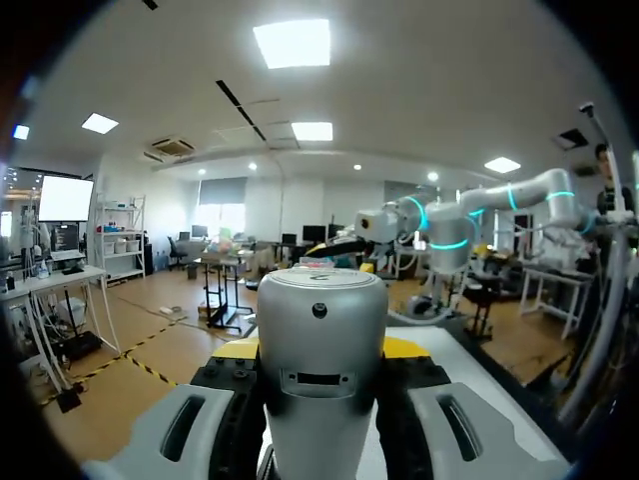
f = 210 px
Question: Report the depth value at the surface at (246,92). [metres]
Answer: 1.816 metres

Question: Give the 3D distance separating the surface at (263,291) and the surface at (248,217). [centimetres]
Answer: 504.4 centimetres

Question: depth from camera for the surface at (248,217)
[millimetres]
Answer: 4743 millimetres

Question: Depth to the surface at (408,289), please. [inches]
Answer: 147.5 inches

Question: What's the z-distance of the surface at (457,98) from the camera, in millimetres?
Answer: 1570 millimetres

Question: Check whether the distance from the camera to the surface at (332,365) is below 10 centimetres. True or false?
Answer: true

